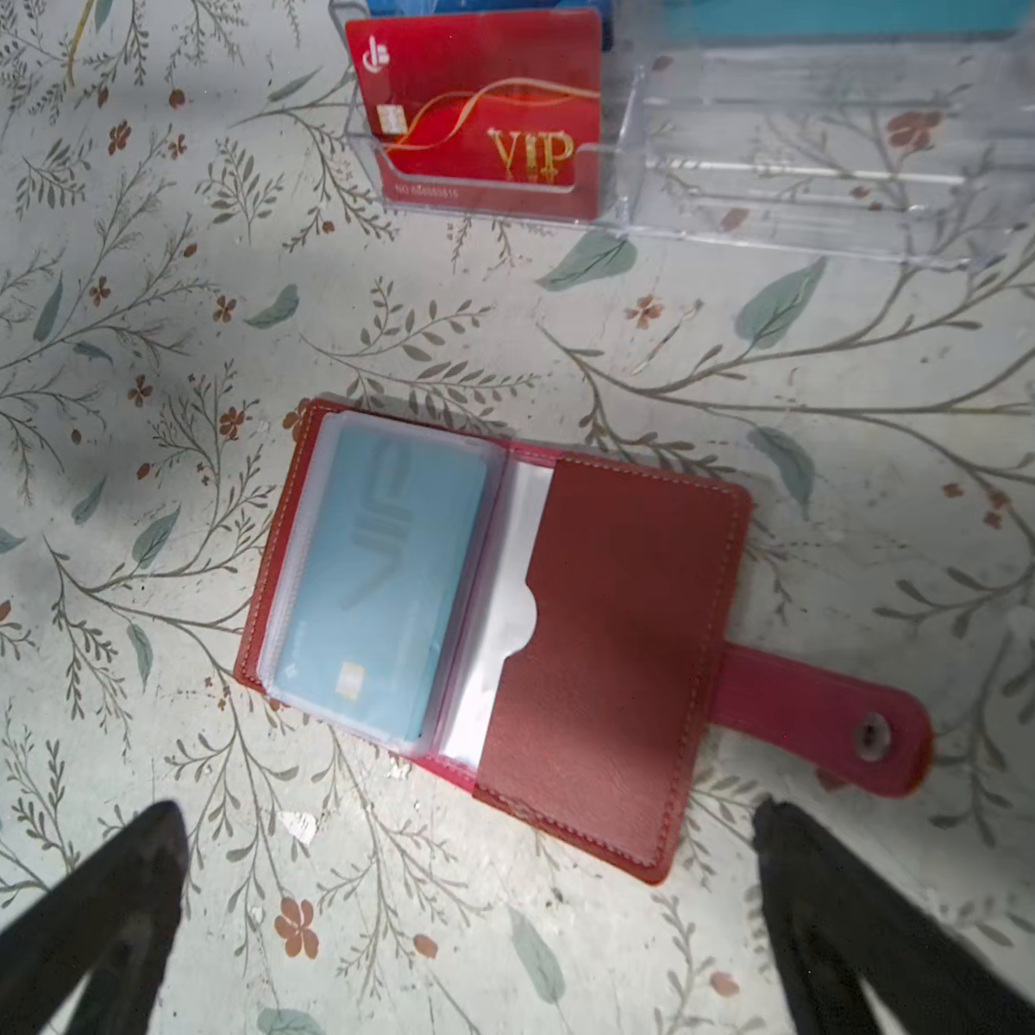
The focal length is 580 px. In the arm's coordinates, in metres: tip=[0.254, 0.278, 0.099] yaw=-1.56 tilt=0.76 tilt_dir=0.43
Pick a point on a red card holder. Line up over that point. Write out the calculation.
Red card holder: pixel (623, 674)
Where the gripper would land: (569, 751)
Error right in the image ≈ 0.016 m
Error up in the image ≈ 0.021 m
Image right, in the arm's axes = (cos(yaw), sin(yaw)) = (cos(-1.56), sin(-1.56)) = (0.011, -1.000)
Image up, in the arm's axes = (-sin(yaw), cos(yaw)) = (1.000, 0.011)
Move = error right × image right + error up × image up = 0.016 × (0.011, -1.000) + 0.021 × (1.000, 0.011) = (0.021, -0.016) m
Target = tip + move = (0.254, 0.278) + (0.021, -0.016) = (0.275, 0.262) m
Length of the move = √(0.021² + (-0.016)²) = 0.026 m
Lined up to begin with (within 0.02 m)? 0.026 ≥ 0.02, so no
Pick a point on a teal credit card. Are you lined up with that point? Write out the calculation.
Teal credit card: pixel (404, 483)
Where the gripper would land: (569, 751)
Error right in the image ≈ -0.049 m
Error up in the image ≈ 0.078 m
Image right, in the arm's axes = (cos(yaw), sin(yaw)) = (cos(-1.56), sin(-1.56)) = (0.011, -1.000)
Image up, in the arm's axes = (-sin(yaw), cos(yaw)) = (1.000, 0.011)
Move = error right × image right + error up × image up = -0.049 × (0.011, -1.000) + 0.078 × (1.000, 0.011) = (0.077, 0.050) m
Target = tip + move = (0.254, 0.278) + (0.077, 0.050) = (0.331, 0.328) m
Length of the move = √(0.077² + 0.050²) = 0.092 m
Lined up (within 0.02 m)? 0.092 ≥ 0.02, so no
